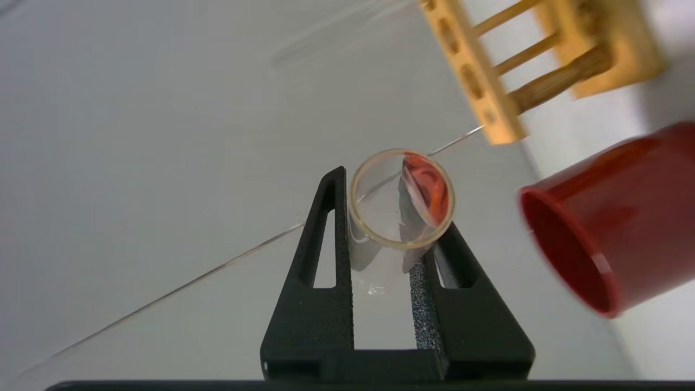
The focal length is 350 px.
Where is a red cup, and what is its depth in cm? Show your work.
Position in the image: (609, 212)
Opposite edges: (601, 152), (665, 291)
Span in the image = sqrt((665 - 601)^2 + (291 - 152)^2) = 153 px
True span ≈ 7.6 cm
Distance = focal length * true span / span in the image = 350 * 7.6 / 153 = 17.4 cm
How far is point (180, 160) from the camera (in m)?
0.435
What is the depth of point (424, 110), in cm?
40.8
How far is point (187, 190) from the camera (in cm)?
44.0
